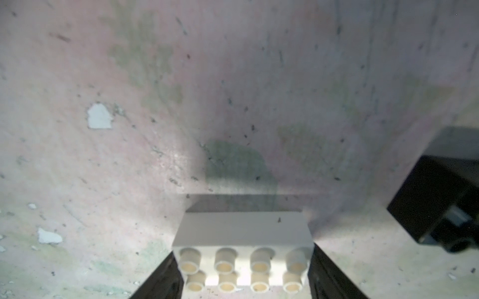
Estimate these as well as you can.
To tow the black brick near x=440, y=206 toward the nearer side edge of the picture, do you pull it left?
No.
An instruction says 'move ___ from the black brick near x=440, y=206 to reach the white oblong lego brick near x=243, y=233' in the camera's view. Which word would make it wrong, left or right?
Right.
